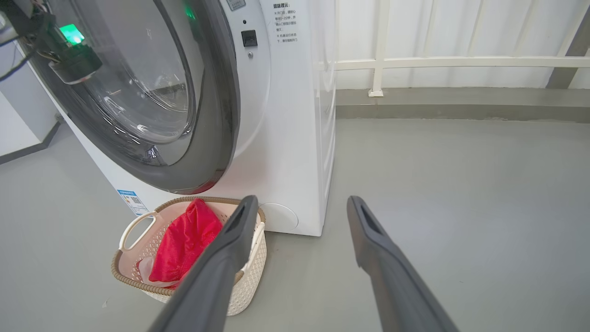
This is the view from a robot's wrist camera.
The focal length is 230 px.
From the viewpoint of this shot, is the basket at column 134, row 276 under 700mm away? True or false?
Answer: true
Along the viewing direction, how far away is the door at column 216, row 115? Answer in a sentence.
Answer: The picture puts the door at column 216, row 115 at a depth of 265mm.
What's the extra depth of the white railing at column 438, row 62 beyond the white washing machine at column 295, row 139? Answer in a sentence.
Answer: The white railing at column 438, row 62 is farther from the camera than the white washing machine at column 295, row 139 by 566mm.
